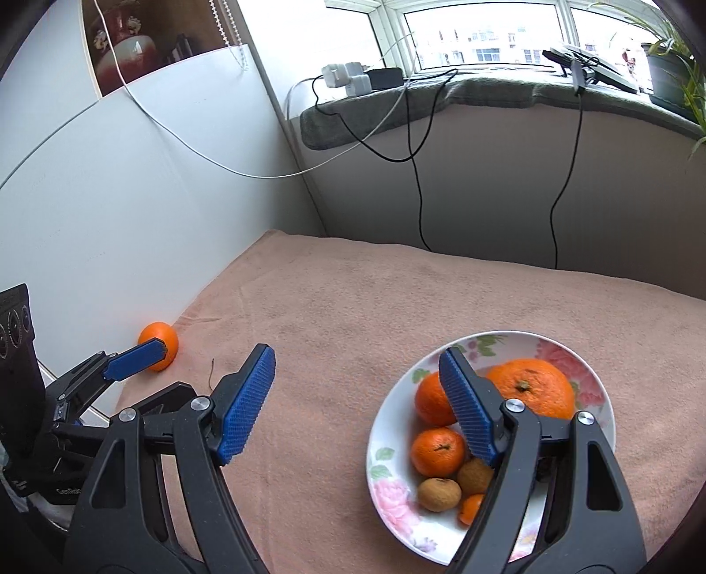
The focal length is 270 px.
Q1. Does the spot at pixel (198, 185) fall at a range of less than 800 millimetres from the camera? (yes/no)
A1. Yes.

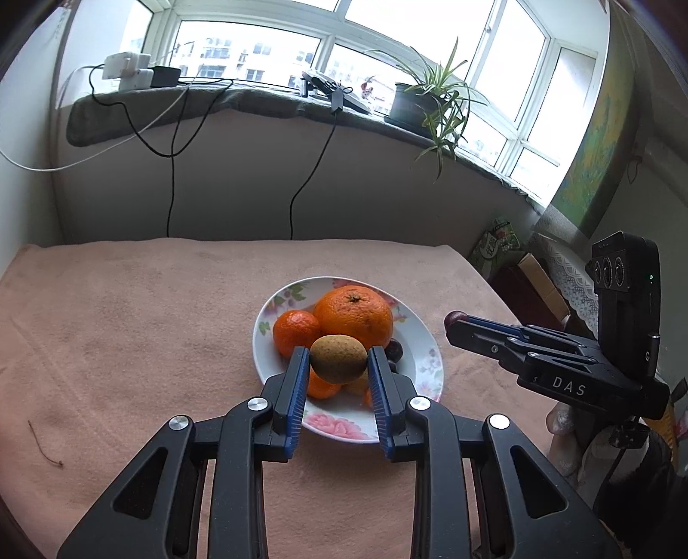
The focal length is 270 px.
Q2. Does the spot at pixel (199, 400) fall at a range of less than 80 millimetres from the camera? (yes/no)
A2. No.

